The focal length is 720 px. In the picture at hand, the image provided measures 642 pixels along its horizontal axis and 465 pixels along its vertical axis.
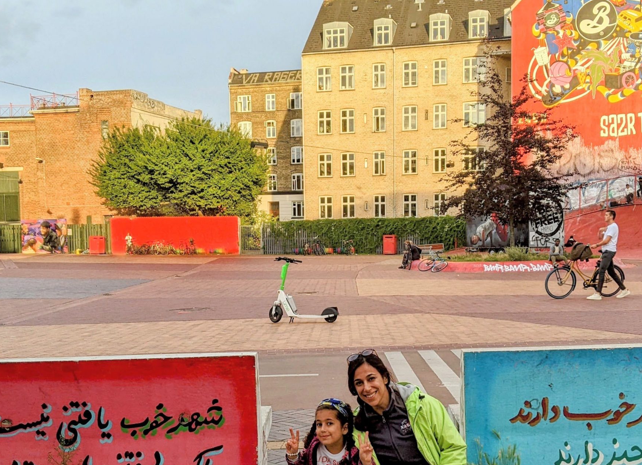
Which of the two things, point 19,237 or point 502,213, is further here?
point 19,237

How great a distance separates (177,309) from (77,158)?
37.3 metres

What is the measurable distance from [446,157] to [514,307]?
34.9m

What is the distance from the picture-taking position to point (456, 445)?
3.94 metres

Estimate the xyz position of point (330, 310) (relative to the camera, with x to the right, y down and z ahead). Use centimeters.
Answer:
(17, 140, 1295)

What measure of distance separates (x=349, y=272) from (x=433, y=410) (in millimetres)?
23288

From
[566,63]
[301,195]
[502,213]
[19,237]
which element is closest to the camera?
[502,213]

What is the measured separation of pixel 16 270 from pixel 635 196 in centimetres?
2943

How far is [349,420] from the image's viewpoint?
417cm

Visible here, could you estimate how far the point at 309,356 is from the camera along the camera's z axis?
10.1m

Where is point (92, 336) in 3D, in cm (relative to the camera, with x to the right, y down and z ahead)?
(-369, 168, 1185)

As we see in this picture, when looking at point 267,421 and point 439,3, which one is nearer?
point 267,421

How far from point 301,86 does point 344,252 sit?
21.5 m

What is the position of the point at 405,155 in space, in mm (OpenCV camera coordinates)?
(5893, -5330, 49747)

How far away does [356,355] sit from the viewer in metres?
4.10

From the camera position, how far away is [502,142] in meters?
27.1

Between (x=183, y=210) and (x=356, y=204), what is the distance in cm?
1316

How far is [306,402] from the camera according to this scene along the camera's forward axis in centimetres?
722

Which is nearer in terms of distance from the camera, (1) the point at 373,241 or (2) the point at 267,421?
(2) the point at 267,421

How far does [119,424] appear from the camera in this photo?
14.1ft

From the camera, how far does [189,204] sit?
139 ft

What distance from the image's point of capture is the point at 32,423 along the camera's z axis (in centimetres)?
432

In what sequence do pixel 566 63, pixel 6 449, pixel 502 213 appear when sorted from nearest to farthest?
pixel 6 449 < pixel 502 213 < pixel 566 63
